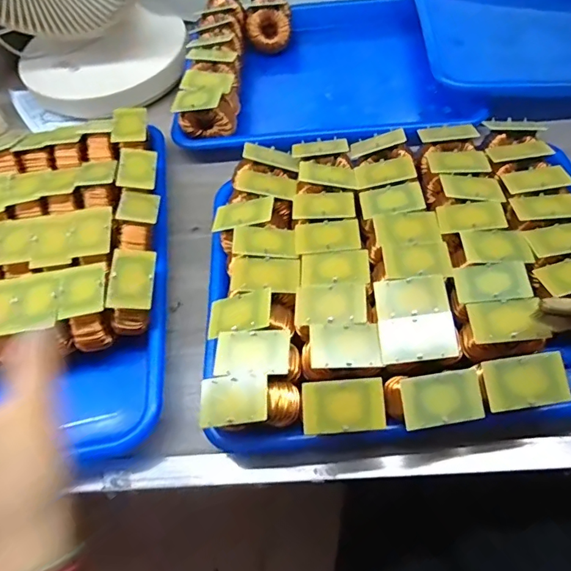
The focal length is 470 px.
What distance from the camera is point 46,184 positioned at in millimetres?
427

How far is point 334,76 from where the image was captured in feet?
1.833

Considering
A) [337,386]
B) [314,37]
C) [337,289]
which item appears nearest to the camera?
[337,386]

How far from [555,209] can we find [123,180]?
0.358 m

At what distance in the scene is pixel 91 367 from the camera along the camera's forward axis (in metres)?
0.398

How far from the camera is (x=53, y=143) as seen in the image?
0.452 metres

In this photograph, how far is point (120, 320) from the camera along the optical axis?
375 mm

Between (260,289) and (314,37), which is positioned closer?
(260,289)

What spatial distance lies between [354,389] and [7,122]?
518 mm

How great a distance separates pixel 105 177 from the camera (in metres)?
0.421

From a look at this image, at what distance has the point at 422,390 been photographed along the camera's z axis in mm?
291

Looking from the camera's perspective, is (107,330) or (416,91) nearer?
(107,330)

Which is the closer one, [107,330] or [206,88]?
[107,330]

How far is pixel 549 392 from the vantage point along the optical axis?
0.280 metres

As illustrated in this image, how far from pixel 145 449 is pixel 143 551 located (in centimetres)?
68.1

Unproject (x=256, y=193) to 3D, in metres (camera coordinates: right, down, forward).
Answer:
(-0.022, -0.077, 0.385)

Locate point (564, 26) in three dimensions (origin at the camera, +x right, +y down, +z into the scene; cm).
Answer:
(33.9, -31.5, 50.2)

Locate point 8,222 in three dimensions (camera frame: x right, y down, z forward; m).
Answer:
(-0.231, -0.056, 0.418)

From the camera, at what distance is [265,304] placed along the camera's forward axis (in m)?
0.335

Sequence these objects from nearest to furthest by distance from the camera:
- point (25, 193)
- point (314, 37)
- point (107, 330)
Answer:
point (107, 330), point (25, 193), point (314, 37)

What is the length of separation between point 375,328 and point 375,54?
0.394 m

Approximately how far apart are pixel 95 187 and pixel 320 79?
30.4 cm

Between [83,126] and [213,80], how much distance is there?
0.132 metres
